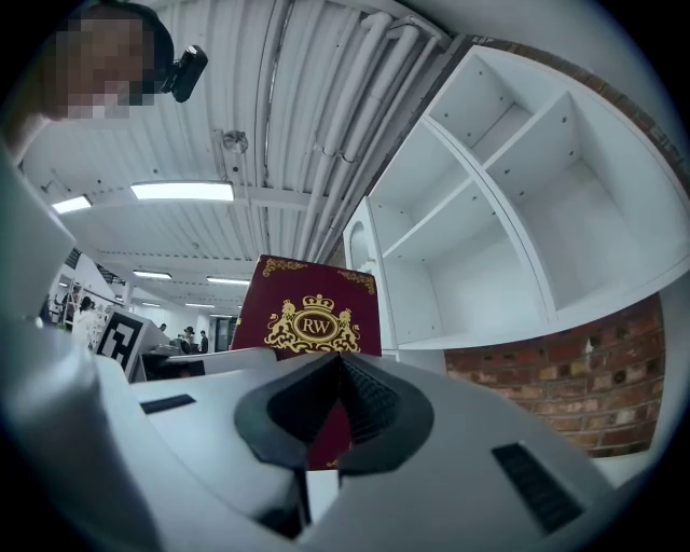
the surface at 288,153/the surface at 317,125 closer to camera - the surface at 317,125
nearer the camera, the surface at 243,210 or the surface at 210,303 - the surface at 243,210
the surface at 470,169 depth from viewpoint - 26.3 cm
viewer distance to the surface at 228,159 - 118.2 cm
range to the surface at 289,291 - 18.0 cm
